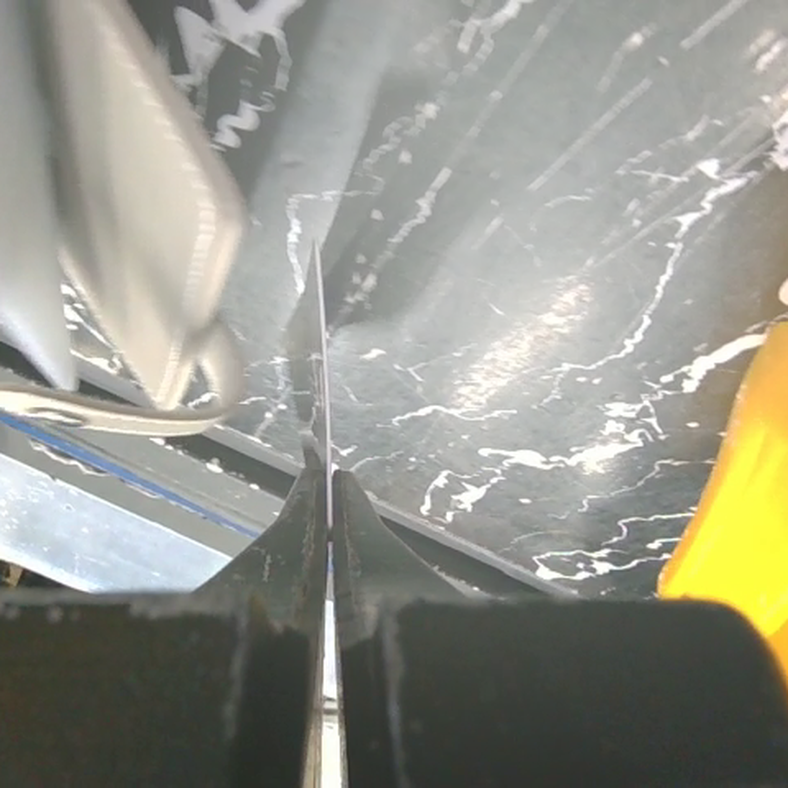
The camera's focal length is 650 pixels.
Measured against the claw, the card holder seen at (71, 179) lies left.
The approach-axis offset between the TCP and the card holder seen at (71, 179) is 3.5cm.
